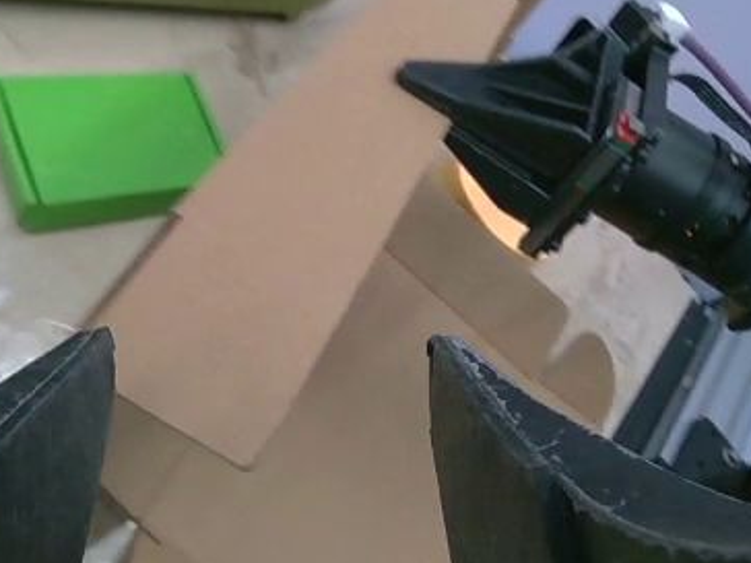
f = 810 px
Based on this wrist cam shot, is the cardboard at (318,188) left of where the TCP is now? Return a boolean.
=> false
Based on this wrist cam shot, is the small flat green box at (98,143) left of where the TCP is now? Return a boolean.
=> true
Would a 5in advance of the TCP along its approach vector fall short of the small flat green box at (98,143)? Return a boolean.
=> true
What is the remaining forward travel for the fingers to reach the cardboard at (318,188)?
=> roughly 4.7in
